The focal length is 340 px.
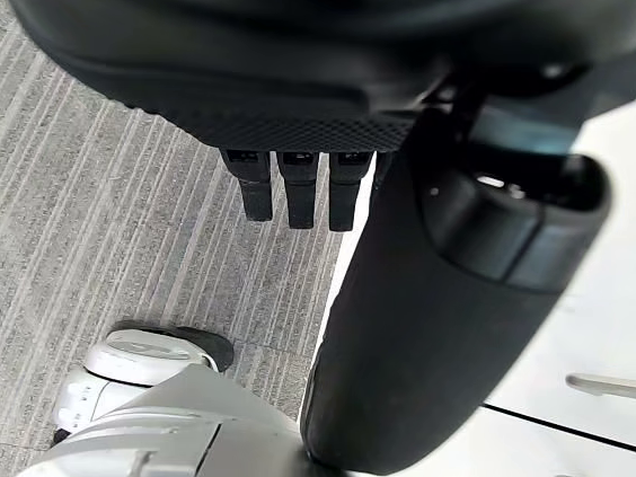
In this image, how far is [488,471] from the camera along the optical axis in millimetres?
261

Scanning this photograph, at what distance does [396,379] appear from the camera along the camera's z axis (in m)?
0.060

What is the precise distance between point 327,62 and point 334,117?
0.013 metres

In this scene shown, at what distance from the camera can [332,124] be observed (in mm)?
71

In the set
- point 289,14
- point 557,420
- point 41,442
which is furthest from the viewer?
point 41,442

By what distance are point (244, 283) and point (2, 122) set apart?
453 mm

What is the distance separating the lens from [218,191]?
0.634 metres

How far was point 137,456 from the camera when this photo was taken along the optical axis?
3.64 inches

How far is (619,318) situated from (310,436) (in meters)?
0.247

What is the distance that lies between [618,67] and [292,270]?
629 mm

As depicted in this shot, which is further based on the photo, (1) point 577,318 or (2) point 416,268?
(1) point 577,318

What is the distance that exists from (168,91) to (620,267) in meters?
0.297

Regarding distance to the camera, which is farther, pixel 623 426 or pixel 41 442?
pixel 41 442

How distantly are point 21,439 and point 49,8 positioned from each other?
664mm

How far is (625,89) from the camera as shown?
48mm

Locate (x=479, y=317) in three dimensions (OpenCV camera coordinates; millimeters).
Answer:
(25, 12, 50)

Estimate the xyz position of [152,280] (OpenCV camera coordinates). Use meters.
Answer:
(-0.279, 0.071, 0.572)

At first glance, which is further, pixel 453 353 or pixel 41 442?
pixel 41 442

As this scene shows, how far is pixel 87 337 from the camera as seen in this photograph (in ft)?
1.722

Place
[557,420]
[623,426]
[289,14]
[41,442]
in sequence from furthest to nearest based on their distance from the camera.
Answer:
1. [41,442]
2. [557,420]
3. [623,426]
4. [289,14]

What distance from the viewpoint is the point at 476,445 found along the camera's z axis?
0.911ft

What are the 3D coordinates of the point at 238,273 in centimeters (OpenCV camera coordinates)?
(-14.6, 6.4, 62.3)

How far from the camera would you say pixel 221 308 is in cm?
60.4
